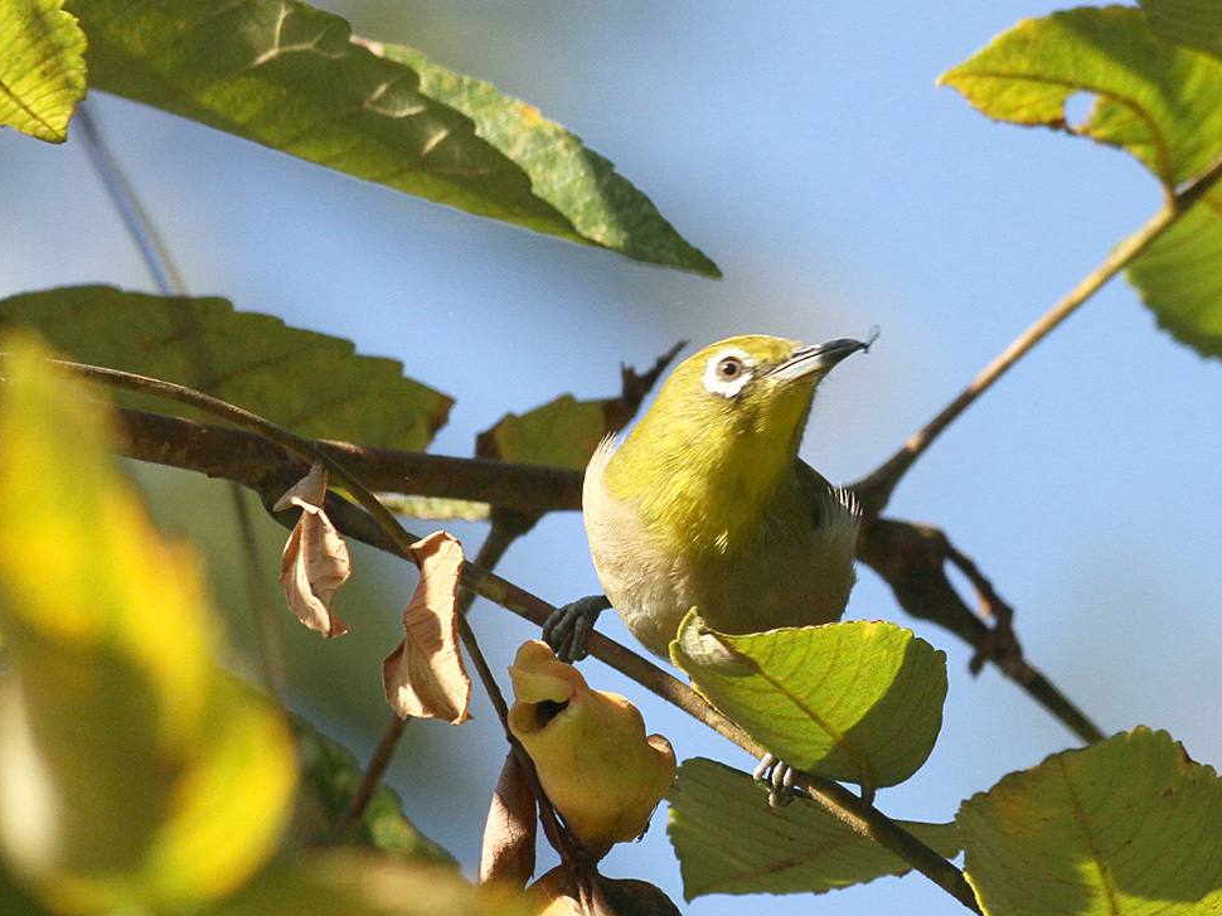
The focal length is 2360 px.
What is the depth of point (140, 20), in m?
0.351
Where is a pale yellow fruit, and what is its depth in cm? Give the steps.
Location: (587, 750)
Edge pixels: (519, 649), (643, 832)
Span in the image = √((643 − 519)² + (832 − 649)²) = 221 px
True span ≈ 2.9 cm
Distance = focal length × true span ÷ span in the image = 2360 × 2.9 ÷ 221 = 31.0 cm
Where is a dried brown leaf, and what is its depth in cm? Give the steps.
Location: (430, 639)
Edge pixels: (426, 717), (440, 529)
Span in the image = √((440 − 426)² + (717 − 529)²) = 189 px
True span ≈ 2.5 cm
Distance = focal length × true span ÷ span in the image = 2360 × 2.5 ÷ 189 = 31.2 cm
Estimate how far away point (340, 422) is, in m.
0.422
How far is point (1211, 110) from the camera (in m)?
0.436
